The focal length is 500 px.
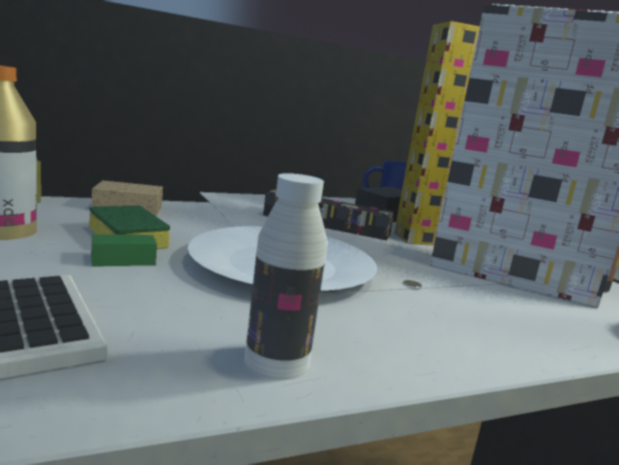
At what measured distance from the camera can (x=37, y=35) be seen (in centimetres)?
93.8

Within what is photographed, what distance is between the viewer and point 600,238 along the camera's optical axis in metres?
0.56

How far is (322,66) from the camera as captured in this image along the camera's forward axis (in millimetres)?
1173

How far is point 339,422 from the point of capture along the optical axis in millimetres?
322

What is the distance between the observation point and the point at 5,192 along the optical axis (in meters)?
0.52

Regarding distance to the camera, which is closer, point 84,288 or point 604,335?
point 84,288

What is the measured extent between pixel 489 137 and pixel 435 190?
14.3 centimetres

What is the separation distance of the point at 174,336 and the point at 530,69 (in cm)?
46.1

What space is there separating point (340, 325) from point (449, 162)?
0.36 m

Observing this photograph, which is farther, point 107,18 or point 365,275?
point 107,18

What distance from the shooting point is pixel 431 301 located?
1.724ft

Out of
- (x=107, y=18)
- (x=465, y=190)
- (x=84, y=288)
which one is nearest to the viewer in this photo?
(x=84, y=288)

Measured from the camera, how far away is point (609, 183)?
54.3 centimetres

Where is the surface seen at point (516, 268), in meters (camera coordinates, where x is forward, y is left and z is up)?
(0.597, -0.246, -0.043)

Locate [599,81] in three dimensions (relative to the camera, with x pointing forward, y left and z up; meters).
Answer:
(0.529, -0.304, 0.158)

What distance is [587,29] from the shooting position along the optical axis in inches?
20.62

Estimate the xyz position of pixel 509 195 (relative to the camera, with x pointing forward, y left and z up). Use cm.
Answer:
(58.5, -23.2, 4.3)

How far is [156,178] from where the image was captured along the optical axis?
110.0 cm

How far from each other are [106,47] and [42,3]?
127mm

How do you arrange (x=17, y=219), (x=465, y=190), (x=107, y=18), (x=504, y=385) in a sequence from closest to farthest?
(x=504, y=385) < (x=17, y=219) < (x=465, y=190) < (x=107, y=18)

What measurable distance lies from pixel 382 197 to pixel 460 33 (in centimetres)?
27.4

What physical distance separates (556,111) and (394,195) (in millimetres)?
329

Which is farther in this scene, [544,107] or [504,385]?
[544,107]
